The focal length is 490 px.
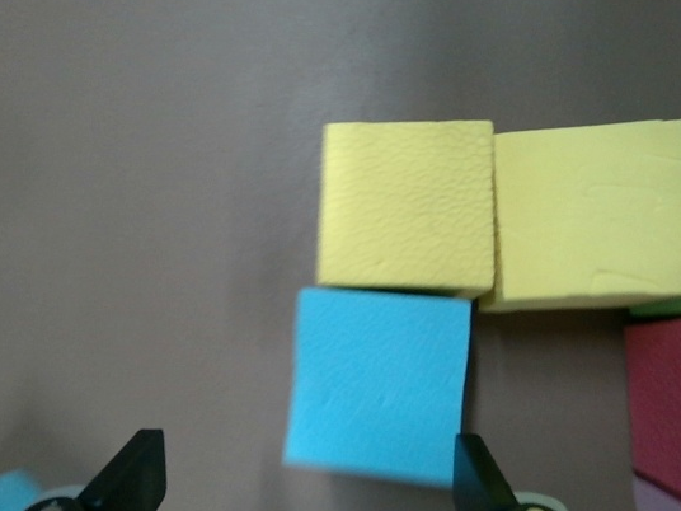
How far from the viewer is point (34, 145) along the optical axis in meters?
0.272

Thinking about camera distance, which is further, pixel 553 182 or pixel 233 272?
pixel 233 272

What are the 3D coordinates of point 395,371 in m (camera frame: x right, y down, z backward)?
(0.018, 0.038, -0.162)

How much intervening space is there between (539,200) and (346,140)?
0.070 m

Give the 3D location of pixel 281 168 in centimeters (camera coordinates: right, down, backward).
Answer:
(-3.0, -4.3, -24.9)

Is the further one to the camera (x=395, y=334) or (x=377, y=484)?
(x=377, y=484)

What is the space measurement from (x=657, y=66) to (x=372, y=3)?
14.1 cm

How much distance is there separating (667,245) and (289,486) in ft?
0.588

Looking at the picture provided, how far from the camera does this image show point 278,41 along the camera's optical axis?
0.262m

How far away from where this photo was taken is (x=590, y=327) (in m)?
0.214

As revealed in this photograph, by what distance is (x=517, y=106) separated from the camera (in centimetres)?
23.7

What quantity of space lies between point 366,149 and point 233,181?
0.098m

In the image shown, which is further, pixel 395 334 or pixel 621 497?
pixel 621 497

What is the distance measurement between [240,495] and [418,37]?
23.8 cm

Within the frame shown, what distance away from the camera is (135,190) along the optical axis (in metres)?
0.258

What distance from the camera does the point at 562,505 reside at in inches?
7.79

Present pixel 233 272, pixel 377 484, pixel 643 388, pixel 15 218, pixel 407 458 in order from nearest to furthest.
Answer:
1. pixel 407 458
2. pixel 643 388
3. pixel 377 484
4. pixel 233 272
5. pixel 15 218

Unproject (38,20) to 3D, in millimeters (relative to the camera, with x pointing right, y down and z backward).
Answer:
(-174, -135, -287)

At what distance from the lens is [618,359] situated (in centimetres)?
21.0

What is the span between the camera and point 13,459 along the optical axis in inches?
9.44

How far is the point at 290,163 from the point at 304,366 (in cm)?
11.8

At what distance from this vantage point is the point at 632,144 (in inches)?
6.57

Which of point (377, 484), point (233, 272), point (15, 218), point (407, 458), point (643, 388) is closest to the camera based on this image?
point (407, 458)
